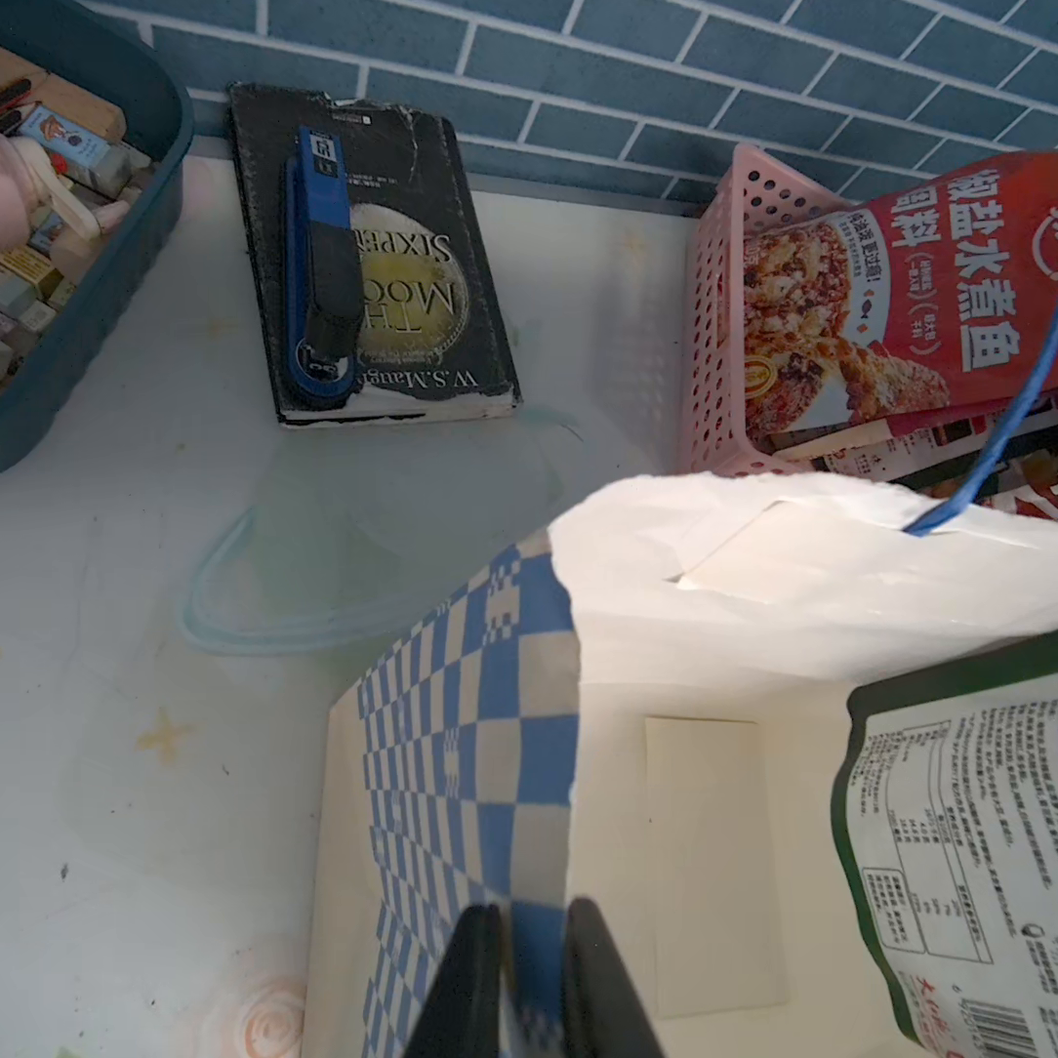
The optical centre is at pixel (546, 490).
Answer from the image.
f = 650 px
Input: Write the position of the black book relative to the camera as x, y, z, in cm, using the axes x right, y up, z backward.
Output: (-5.8, 9.6, -40.5)
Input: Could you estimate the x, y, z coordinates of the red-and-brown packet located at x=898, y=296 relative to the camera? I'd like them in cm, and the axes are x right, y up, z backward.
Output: (24.3, 14.8, -43.1)
